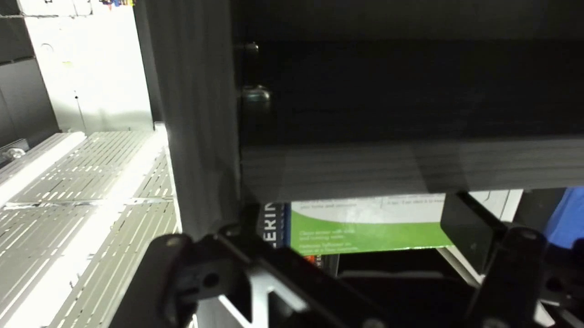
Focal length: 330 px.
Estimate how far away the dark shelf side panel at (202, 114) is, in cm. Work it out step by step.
Physical span ≈ 2.5 cm
Edges: (163, 119), (237, 110)
Span in pixels = √((237 - 163)² + (119 - 110)²) = 75 px
Depth = focal length × physical span / span in pixels = 330 × 2.5 / 75 = 11.0 cm
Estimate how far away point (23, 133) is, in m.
5.348
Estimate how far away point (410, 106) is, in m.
0.174
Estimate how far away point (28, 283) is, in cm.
324.0
